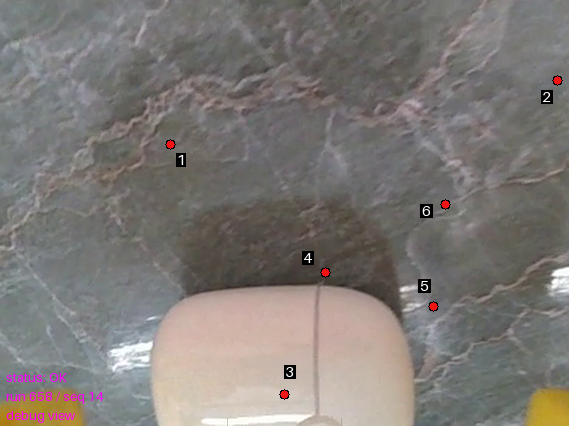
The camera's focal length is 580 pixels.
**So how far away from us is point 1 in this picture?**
9.6 centimeters

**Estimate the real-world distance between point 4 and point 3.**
2.3 centimeters

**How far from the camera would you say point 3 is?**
9.4 centimeters

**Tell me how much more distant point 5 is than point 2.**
2.1 centimeters

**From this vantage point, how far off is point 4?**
10.5 centimeters

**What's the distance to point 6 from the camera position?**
9.7 centimeters

